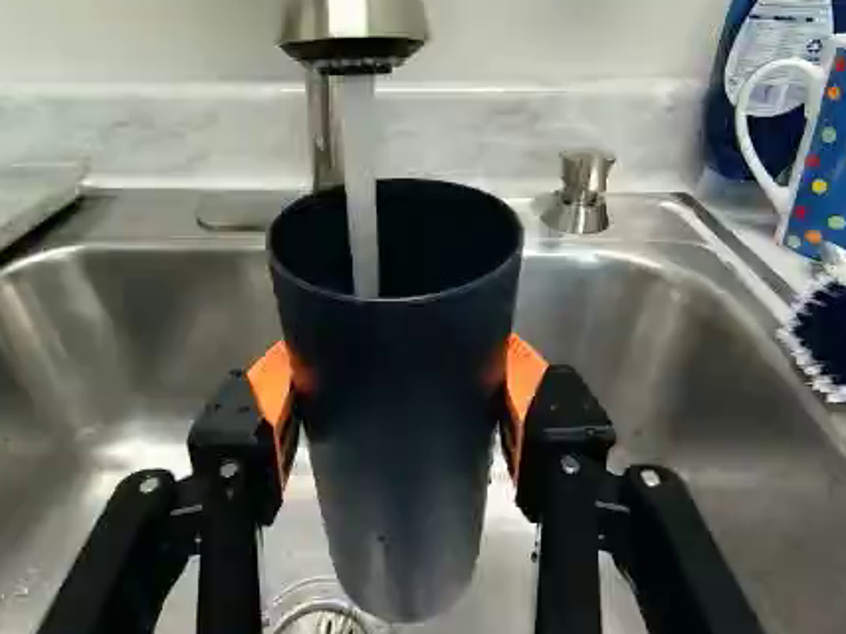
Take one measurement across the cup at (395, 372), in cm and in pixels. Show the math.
True span ≈ 17.3 cm
Edge pixels: (395, 181), (395, 621)
Span in the image = 621 - 181 = 440 px
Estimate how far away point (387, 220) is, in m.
0.18
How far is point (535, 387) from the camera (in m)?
0.15
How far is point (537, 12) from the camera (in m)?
0.41
